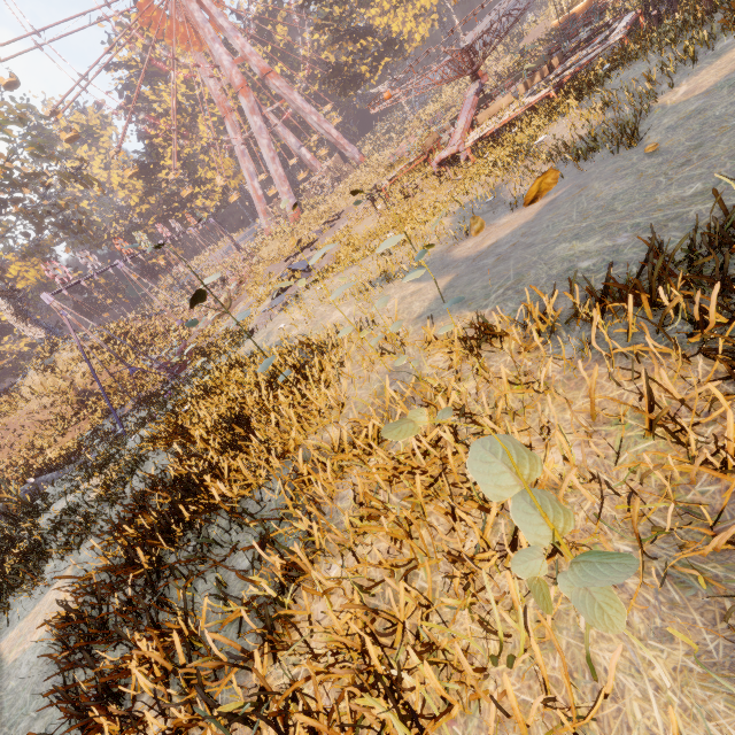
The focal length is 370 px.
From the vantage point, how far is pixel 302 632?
2.72 metres

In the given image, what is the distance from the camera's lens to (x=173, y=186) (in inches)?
2071

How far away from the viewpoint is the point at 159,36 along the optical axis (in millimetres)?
41906

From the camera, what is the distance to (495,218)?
8.30 m

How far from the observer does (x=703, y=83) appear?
6.28 meters

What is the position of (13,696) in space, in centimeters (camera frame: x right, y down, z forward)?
(-418, 389, 434)

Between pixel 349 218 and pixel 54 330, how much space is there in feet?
94.9

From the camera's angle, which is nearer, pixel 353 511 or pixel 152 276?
pixel 353 511

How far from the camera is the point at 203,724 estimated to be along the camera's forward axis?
238 centimetres

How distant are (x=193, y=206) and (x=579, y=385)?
62402mm

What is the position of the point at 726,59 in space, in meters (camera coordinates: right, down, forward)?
(6.18, -5.31, 6.32)

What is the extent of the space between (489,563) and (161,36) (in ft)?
200

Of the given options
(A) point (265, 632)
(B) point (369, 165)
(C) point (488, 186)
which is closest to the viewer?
(A) point (265, 632)

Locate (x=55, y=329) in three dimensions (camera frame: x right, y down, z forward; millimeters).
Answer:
(-27601, -3406, 32531)

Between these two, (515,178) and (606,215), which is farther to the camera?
(515,178)

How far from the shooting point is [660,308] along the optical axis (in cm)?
302

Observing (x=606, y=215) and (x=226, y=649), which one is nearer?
(x=226, y=649)

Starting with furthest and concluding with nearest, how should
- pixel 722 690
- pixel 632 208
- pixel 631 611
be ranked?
pixel 632 208 > pixel 631 611 > pixel 722 690

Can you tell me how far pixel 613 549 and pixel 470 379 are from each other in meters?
1.96

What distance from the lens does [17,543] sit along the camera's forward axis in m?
8.31

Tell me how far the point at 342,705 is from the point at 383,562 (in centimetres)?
81

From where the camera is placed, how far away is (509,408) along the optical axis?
299 centimetres

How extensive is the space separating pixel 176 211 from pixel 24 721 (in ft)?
200
